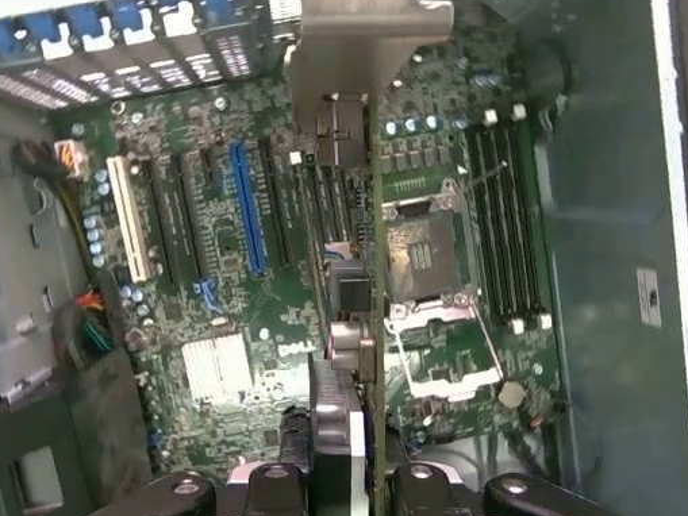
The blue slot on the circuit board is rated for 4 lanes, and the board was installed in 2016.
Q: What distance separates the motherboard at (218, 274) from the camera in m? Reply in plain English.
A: Seen from the camera, the motherboard at (218, 274) lies at a depth of 0.375 meters.
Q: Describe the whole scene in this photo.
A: The camera looks down into an open computer case with a green circuit board inside. A board held by the gripper is seen edge-on down the middle of the view, with a metal bracket at its top end. Slots, connectors and other components are spread across the circuit board, and cables run along the left side.
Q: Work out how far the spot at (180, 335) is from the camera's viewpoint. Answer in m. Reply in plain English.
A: The camera's distance to the spot at (180, 335) comes out to 0.376 meters.
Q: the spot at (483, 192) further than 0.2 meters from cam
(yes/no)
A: Yes
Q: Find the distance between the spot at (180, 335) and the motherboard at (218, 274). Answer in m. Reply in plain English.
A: As the crow flies, the spot at (180, 335) to the motherboard at (218, 274) is 0.052 meters.
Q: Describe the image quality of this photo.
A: Slightly soft and grainy, with some bright glare.
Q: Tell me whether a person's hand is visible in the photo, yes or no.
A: No, there is no person's hand in view.
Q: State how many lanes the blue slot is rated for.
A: The blue slot is rated for 4 lanes.
